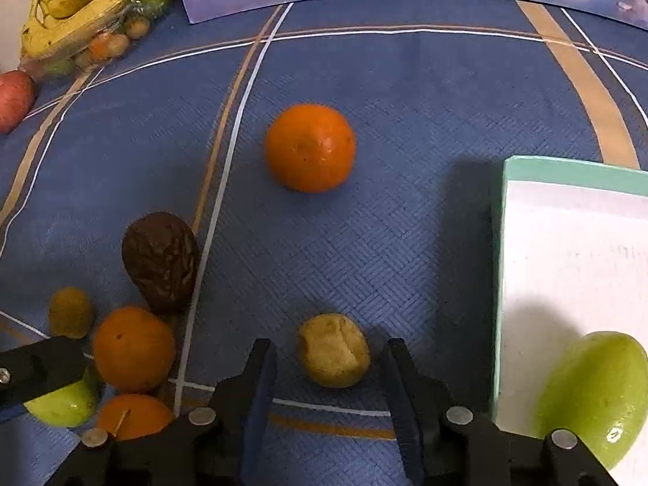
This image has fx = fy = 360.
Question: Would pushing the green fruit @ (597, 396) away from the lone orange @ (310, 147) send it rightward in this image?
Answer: yes

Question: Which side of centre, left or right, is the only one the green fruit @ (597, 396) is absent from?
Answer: left

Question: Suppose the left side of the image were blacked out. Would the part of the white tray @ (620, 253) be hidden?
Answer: no

